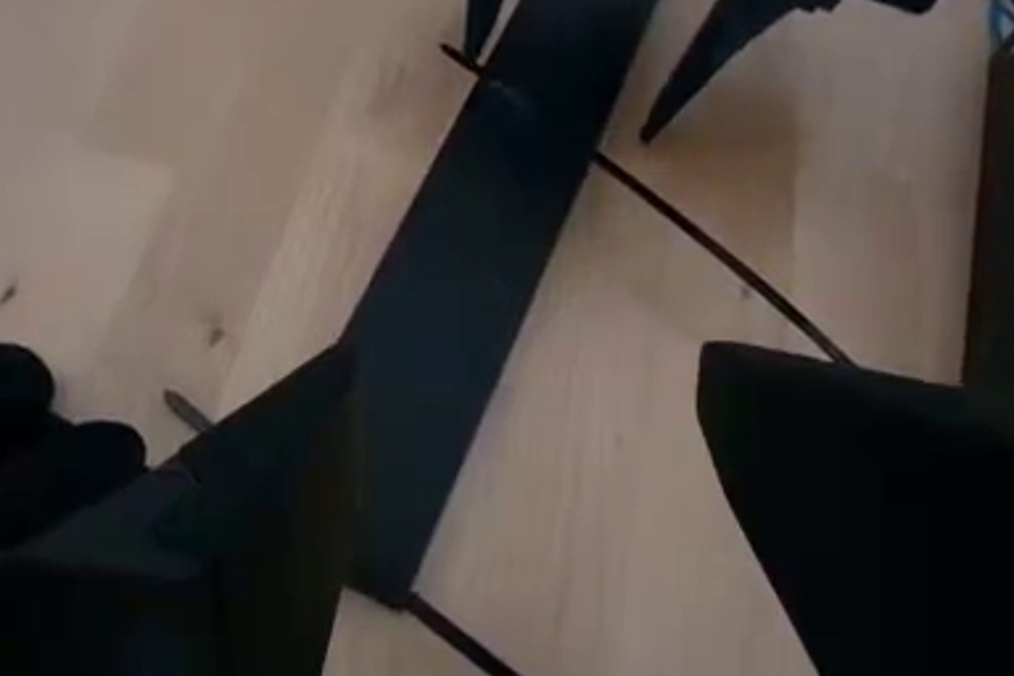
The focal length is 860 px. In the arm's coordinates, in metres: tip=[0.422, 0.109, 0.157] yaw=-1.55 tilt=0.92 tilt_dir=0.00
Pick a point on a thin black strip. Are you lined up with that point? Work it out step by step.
Thin black strip: pixel (627, 180)
Going straight down, the gripper lands at: (490, 592)
Gap right in the image ≈ 0.051 m
Gap up in the image ≈ 0.135 m
Image right, in the arm's axes = (cos(yaw), sin(yaw)) = (cos(-1.55), sin(-1.55)) = (0.021, -1.000)
Image up, in the arm's axes = (-sin(yaw), cos(yaw)) = (1.000, 0.021)
Move = gap right * image right + gap up * image up = 0.051 * (0.021, -1.000) + 0.135 * (1.000, 0.021) = (0.136, -0.048) m
Target = tip + move = (0.422, 0.109) + (0.136, -0.048) = (0.558, 0.061) m
Length of the move = sqrt(0.136^2 + (-0.048)^2) = 0.144 m
Lined up (within 0.02 m)? 0.144 >= 0.02, so no
